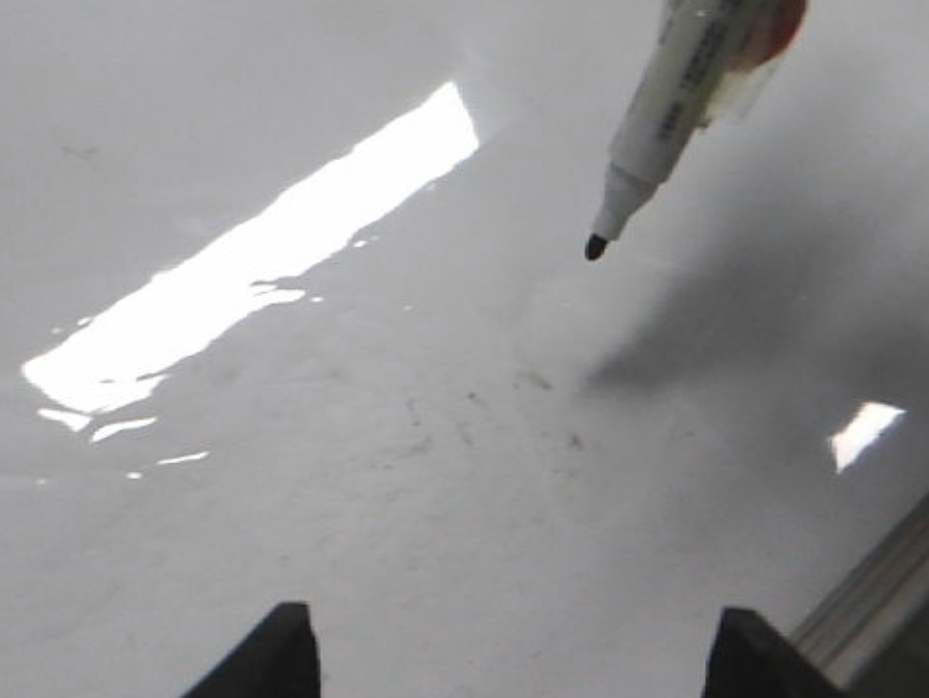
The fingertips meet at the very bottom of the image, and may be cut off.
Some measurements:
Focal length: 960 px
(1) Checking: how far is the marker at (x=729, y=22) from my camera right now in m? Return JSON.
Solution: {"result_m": 0.192}
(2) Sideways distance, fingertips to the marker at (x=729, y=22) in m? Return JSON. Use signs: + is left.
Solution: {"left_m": -0.045}
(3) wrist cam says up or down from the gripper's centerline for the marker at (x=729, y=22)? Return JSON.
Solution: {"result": "up"}
